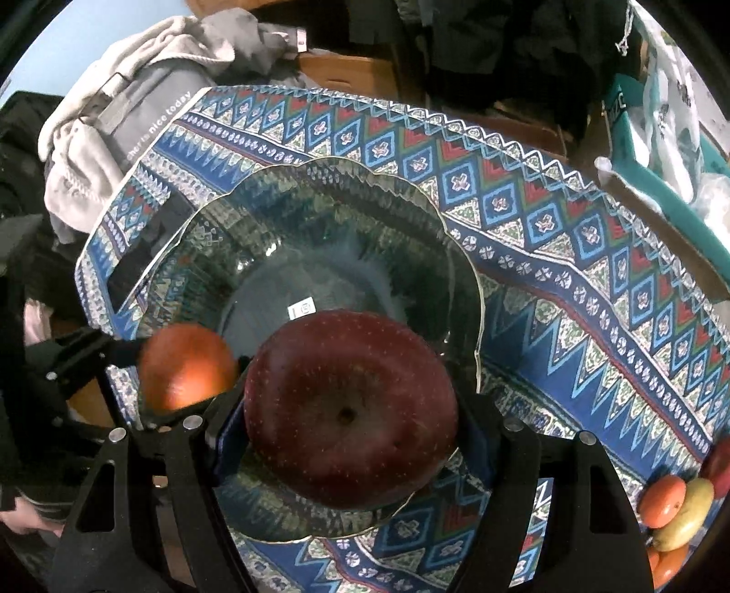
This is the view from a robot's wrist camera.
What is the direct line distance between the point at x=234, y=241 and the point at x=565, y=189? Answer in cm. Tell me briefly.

Looks like 27.9 cm.

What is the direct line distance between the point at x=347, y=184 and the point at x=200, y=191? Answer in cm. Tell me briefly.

Looks like 18.7 cm.

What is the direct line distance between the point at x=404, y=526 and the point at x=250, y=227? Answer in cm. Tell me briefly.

Looks like 25.3 cm.

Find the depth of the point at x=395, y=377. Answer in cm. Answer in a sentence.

The point at x=395, y=377 sits about 7.1 cm away.

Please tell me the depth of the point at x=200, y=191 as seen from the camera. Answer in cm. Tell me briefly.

27.4 cm from the camera.

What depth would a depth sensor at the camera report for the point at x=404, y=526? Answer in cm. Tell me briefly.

11.3 cm or so.

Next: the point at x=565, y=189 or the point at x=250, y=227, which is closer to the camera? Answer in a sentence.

The nearer one is the point at x=565, y=189.

